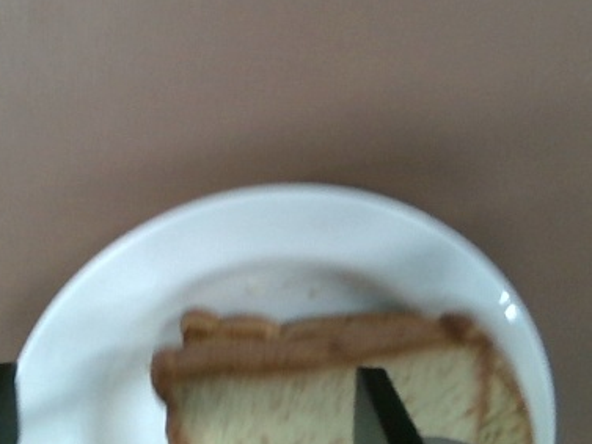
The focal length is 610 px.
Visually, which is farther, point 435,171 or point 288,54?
point 435,171

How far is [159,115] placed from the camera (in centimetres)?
24.1

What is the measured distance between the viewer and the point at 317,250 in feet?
0.795

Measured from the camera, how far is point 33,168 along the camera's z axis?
23.6 centimetres

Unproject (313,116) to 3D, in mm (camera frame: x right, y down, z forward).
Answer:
(7, -44, 253)

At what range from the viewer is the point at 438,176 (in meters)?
0.269

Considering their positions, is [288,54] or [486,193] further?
[486,193]

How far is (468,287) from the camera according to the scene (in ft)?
0.813

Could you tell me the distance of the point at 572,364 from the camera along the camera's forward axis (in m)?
0.303

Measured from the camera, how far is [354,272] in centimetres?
24.8

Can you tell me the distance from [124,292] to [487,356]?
13.5cm

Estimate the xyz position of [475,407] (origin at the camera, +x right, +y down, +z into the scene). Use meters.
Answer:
(0.062, 0.064, 0.226)

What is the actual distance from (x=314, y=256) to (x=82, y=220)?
0.096 meters

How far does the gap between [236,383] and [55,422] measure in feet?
0.274

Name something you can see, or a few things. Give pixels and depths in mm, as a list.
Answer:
- plate (118, 334): 243 mm

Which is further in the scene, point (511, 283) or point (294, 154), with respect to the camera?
point (511, 283)

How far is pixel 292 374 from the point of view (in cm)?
21.1

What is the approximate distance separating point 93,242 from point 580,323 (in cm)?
22.3
